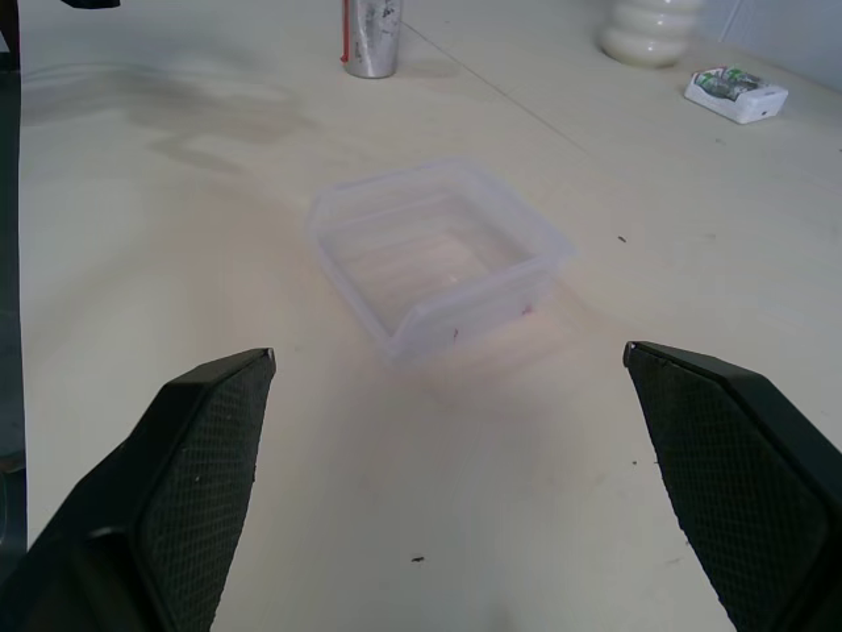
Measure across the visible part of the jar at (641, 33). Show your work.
Actual size ≈ 9.5 cm
Opposite edges: (600, 33), (691, 33)
Apparent size = 691 − 600 = 91 px
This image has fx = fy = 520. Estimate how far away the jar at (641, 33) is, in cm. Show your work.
Depth = focal length × actual size ÷ apparent size = 520 × 9.5 ÷ 91 = 54.3 cm
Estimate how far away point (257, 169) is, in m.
0.366
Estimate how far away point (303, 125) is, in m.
0.415
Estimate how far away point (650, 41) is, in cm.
55.8
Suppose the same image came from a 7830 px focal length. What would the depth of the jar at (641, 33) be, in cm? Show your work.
Depth = focal length × actual size ÷ apparent size = 7830 × 9.5 ÷ 91 = 817.4 cm
